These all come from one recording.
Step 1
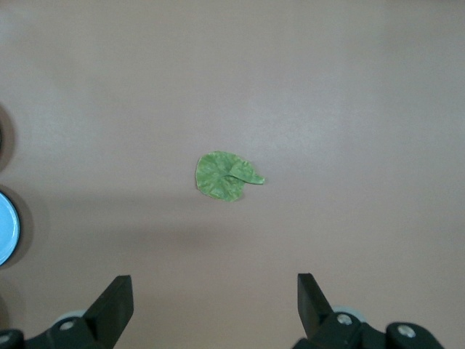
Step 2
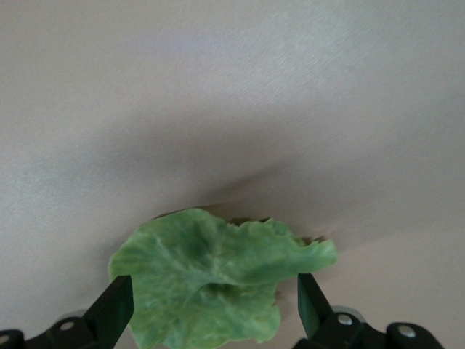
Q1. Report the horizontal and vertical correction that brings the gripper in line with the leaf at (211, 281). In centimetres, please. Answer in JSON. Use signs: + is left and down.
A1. {"left_cm": 0.5, "down_cm": 1.4}

